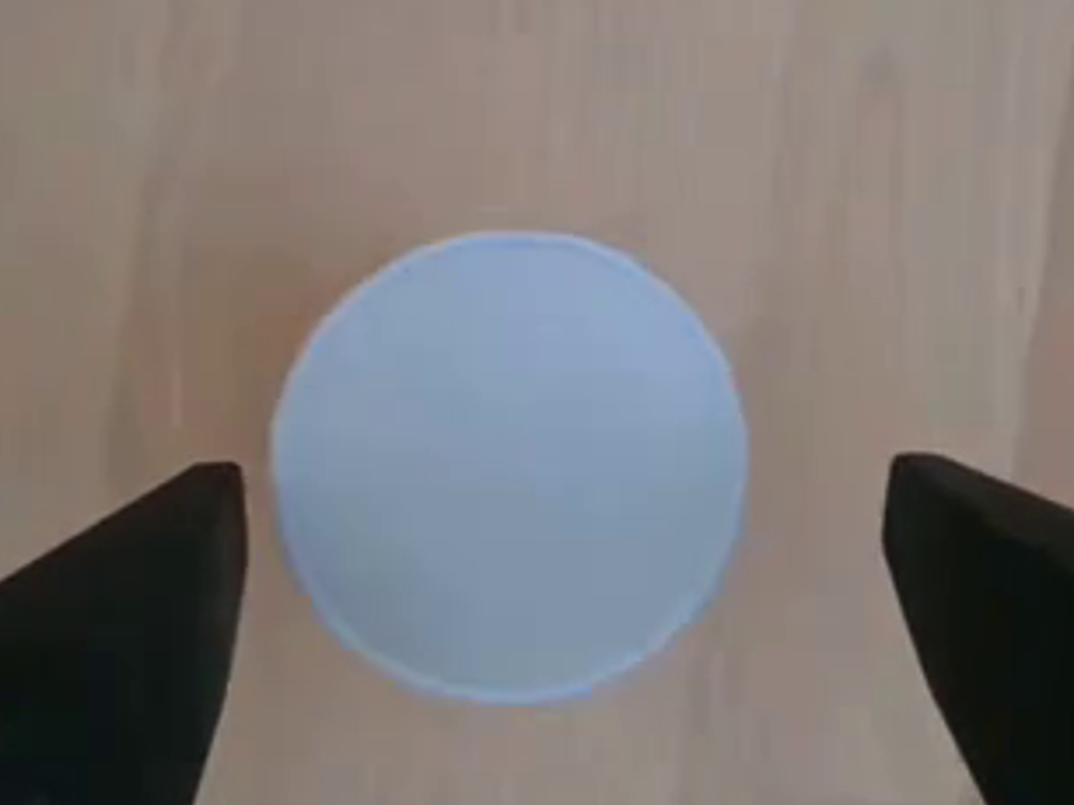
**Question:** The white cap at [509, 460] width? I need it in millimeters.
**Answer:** 44

